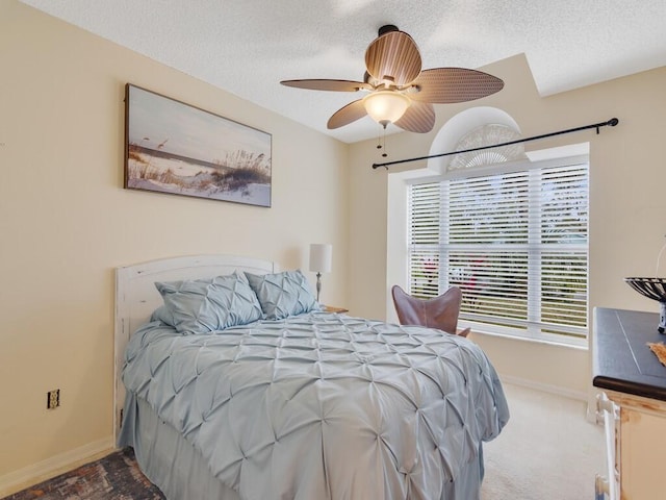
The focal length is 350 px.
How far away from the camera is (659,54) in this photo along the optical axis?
2389 millimetres

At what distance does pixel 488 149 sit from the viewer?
3770 millimetres

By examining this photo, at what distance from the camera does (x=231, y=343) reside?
1.90m

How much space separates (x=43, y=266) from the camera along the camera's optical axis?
207cm

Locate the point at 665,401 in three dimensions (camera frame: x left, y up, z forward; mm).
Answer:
(-645, -294, 673)

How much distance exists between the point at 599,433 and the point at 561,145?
2.25 m

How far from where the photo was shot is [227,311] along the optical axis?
2.35m

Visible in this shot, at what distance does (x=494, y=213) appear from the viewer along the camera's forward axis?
147 inches

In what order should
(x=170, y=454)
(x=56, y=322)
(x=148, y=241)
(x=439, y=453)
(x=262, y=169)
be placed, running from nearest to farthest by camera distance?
(x=439, y=453) → (x=170, y=454) → (x=56, y=322) → (x=148, y=241) → (x=262, y=169)

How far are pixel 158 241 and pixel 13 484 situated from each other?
1.60 meters

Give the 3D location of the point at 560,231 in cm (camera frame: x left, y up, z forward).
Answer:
(-219, 18, 334)

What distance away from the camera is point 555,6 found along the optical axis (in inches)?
76.5

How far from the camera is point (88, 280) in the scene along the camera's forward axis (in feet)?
7.38

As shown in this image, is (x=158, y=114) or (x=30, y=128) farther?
(x=158, y=114)

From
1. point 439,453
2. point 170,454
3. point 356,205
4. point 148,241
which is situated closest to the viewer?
point 439,453

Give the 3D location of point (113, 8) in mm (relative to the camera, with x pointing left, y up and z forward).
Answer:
(1295, 1424, 2053)

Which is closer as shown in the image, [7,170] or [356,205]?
[7,170]

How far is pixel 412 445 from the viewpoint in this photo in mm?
1235

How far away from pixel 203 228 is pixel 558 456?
3.01 m

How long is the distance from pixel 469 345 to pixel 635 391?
1.37 m

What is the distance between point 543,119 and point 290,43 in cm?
226

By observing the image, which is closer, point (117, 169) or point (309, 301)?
point (117, 169)

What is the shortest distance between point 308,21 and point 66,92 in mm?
1577
